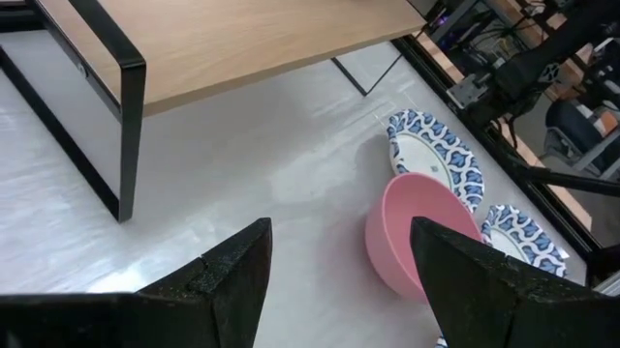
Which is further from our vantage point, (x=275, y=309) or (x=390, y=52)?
(x=390, y=52)

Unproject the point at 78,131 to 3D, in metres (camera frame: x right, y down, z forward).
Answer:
(-0.216, -0.042, 0.287)

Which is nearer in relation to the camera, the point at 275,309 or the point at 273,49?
the point at 273,49

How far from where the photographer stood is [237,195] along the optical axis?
335mm

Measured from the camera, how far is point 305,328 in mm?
300

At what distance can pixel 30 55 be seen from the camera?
30.0 cm

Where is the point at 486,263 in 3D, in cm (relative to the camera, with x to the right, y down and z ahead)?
(3.9, 1.9, 6.9)

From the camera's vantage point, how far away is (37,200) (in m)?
0.247

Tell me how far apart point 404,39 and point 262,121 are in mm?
509

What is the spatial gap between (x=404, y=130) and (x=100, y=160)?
423mm

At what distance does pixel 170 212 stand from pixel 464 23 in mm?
3042

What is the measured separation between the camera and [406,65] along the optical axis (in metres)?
0.687

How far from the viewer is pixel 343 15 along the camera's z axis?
0.322 metres

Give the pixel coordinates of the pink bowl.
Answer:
[395,245]

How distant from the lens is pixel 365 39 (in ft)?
1.053

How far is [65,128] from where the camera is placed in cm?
28.2

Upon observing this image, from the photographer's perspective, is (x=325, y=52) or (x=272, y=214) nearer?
(x=325, y=52)

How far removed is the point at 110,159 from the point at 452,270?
0.308 m
